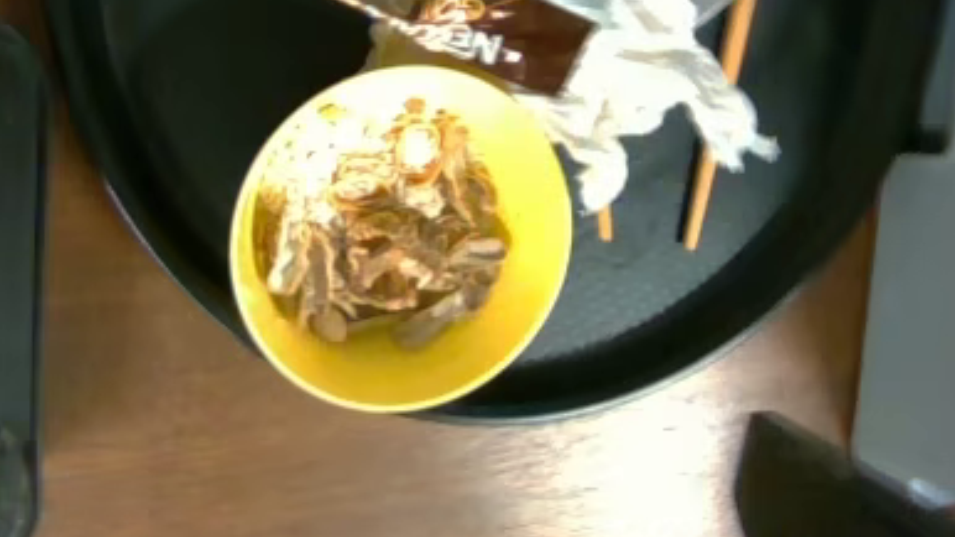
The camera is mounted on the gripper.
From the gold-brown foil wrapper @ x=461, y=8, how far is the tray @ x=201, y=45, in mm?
98 mm

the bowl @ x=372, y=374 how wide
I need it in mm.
121 mm

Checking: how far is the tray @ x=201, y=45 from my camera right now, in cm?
28.9 cm

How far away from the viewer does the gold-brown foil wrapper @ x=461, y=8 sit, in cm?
25.1 cm

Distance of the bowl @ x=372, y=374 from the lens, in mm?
292 mm

